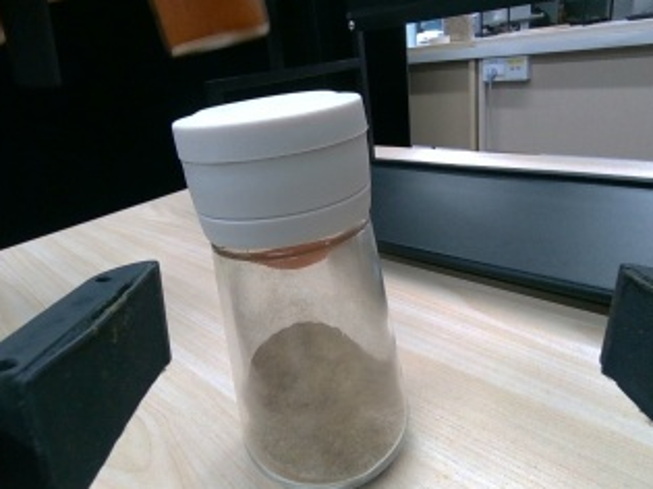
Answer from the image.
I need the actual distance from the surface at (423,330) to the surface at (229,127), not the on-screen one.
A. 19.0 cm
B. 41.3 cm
A.
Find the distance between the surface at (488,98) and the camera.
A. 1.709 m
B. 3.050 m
A.
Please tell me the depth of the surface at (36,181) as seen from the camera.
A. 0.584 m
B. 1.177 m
B.
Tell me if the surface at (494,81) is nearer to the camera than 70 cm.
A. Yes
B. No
B.
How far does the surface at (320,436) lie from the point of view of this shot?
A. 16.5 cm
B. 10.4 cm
A.
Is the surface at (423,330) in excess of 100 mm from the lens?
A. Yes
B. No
A.
